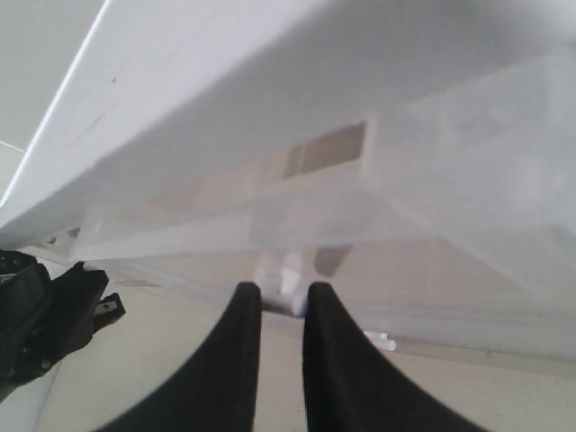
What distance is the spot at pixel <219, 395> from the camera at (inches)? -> It's 2.7in away.
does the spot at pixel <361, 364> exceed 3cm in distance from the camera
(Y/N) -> Y
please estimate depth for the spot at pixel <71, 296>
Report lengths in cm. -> About 29.2cm from the camera.
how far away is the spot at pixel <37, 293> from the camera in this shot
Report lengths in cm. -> I'd estimate 25.6cm.
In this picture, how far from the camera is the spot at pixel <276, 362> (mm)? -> Around 392mm.
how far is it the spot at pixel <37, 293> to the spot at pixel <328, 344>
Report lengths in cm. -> I'd say 22.9cm.
